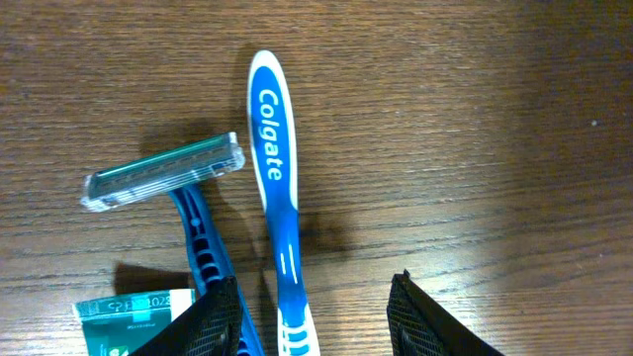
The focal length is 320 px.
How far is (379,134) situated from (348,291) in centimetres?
5.6

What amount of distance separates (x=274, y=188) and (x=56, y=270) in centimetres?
7.9

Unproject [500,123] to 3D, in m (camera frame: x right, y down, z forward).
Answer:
(0.064, -0.019, 0.110)

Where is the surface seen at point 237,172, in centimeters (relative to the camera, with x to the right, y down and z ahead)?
(-2.6, -0.2, 10.6)

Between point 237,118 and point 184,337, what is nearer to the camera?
point 184,337

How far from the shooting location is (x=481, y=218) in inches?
4.50

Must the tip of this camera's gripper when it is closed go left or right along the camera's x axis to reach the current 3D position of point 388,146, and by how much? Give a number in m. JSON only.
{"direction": "right", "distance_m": 0.025}

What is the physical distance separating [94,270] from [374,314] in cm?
9.7

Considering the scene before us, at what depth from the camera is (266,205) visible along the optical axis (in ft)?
0.322

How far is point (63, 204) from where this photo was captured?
0.103m

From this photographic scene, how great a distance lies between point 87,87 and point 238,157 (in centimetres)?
5.6

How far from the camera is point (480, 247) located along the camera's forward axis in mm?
116

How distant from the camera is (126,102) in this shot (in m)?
0.100

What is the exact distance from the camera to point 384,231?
0.112 metres

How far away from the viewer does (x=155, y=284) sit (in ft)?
0.355

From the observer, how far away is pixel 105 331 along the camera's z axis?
0.099 m

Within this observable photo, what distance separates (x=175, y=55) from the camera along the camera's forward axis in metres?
0.099

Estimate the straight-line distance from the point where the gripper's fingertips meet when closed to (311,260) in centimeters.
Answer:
1.7

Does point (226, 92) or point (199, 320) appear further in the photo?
point (226, 92)

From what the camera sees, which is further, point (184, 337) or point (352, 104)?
point (352, 104)

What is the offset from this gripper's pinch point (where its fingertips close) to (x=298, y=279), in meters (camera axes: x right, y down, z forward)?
(-0.005, -0.002, 0.004)

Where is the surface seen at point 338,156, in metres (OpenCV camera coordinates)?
(0.007, -0.007, 0.107)

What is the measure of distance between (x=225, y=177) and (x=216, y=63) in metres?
0.036

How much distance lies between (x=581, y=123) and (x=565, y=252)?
0.157ft

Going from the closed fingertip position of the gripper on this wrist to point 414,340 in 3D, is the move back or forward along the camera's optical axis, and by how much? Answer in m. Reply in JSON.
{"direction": "back", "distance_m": 0.022}
